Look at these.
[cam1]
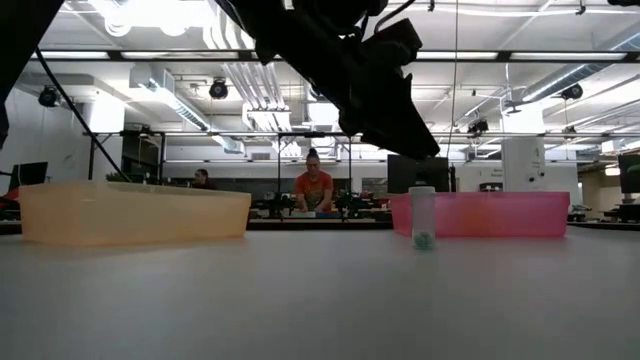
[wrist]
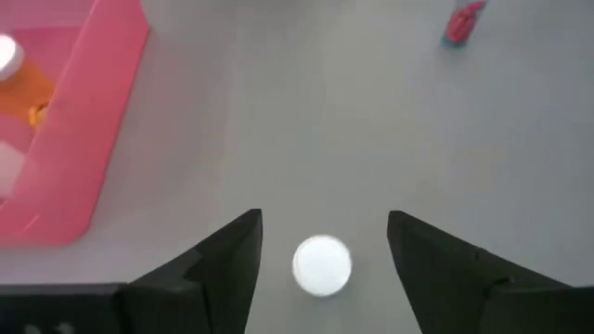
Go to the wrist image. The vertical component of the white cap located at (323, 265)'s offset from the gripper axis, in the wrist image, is 0.031 m down.
